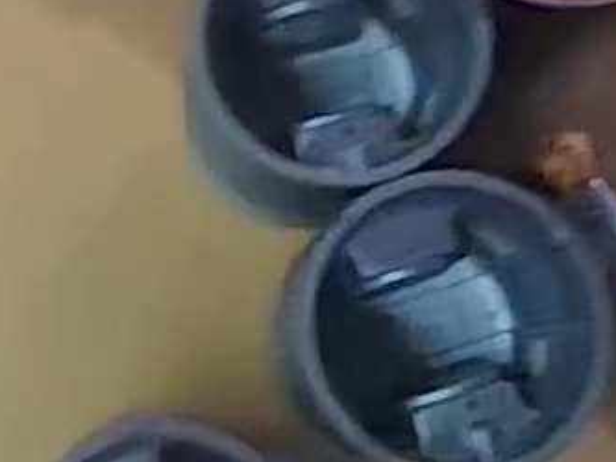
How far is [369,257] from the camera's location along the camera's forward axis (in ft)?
1.306

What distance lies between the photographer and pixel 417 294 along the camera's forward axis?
0.453 metres

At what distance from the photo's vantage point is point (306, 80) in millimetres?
459

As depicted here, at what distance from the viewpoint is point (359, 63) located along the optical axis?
1.492 feet

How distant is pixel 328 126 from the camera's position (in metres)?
0.401

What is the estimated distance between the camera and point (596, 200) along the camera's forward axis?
481mm

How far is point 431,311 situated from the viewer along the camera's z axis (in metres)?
0.452

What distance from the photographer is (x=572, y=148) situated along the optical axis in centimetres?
48.4
